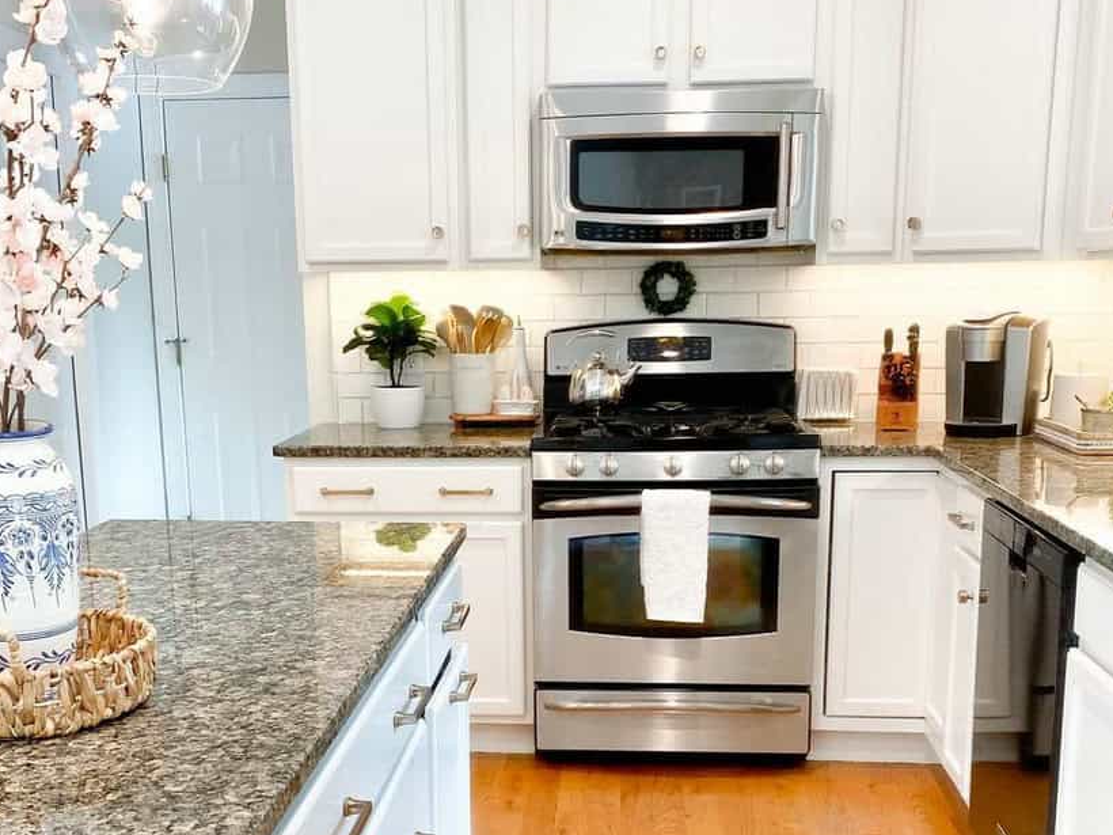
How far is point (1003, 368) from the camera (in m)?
3.768
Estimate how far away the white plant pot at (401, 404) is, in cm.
414.5
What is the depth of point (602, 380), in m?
4.020
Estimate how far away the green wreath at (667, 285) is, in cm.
416.0
